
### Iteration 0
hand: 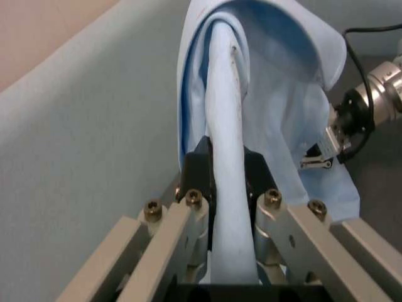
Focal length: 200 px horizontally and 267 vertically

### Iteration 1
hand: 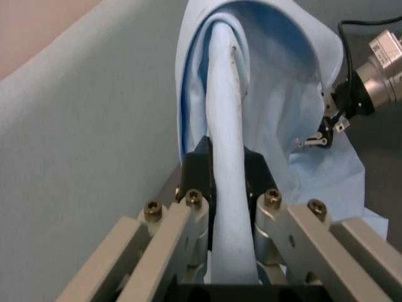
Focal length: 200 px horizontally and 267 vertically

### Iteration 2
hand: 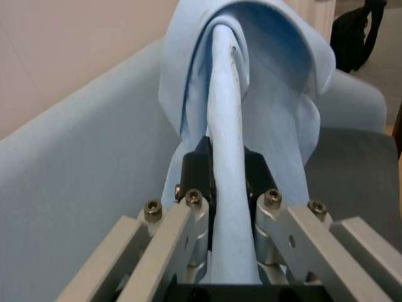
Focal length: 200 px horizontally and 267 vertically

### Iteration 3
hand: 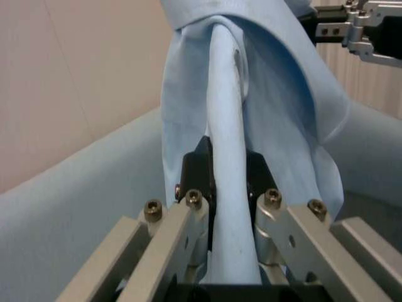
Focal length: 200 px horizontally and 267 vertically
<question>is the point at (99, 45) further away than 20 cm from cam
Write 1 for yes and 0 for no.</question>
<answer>1</answer>
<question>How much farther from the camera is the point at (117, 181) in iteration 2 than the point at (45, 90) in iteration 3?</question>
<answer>11 cm</answer>
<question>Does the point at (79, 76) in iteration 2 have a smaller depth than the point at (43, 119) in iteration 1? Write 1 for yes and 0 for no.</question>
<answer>0</answer>
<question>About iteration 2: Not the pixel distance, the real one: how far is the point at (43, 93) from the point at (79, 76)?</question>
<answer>About 10 cm</answer>
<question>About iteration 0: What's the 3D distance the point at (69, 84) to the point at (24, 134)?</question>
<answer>About 11 cm</answer>
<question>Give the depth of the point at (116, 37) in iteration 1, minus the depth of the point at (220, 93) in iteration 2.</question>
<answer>35 cm</answer>
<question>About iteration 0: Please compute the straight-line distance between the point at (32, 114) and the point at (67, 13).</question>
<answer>About 22 cm</answer>
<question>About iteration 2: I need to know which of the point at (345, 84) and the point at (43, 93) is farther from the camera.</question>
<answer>The point at (345, 84)</answer>
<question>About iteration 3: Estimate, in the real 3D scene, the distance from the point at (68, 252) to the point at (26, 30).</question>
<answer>About 35 cm</answer>
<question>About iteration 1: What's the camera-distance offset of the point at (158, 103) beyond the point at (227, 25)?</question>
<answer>About 46 cm</answer>
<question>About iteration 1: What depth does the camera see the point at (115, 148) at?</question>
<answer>About 53 cm</answer>
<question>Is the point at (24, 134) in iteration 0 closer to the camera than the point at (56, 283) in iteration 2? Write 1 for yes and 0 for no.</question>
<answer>1</answer>
